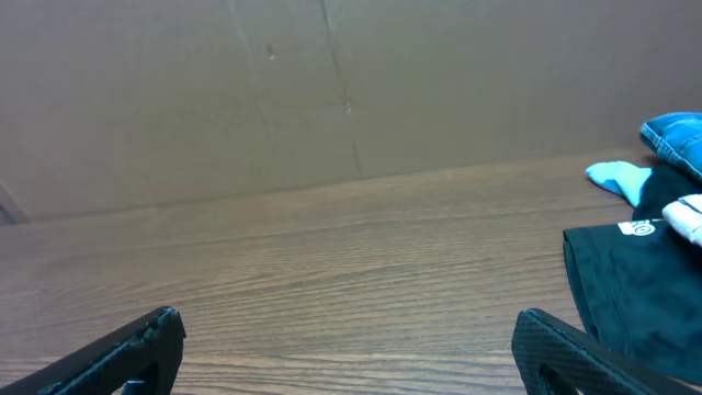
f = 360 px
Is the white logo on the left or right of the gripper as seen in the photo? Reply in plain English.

right

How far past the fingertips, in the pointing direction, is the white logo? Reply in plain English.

0.228m along the approach axis.

